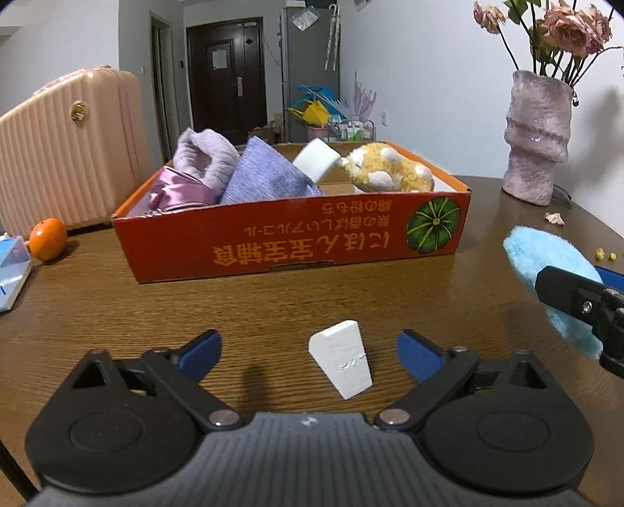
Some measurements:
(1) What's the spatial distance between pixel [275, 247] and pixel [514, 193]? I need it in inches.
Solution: approximately 18.1 inches
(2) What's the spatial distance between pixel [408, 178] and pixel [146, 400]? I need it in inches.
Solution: approximately 11.4 inches
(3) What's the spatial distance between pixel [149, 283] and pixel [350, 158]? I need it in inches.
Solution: approximately 9.1 inches
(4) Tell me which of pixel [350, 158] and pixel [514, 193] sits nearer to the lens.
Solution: pixel [350, 158]
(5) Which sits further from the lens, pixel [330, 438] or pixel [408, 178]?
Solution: pixel [408, 178]
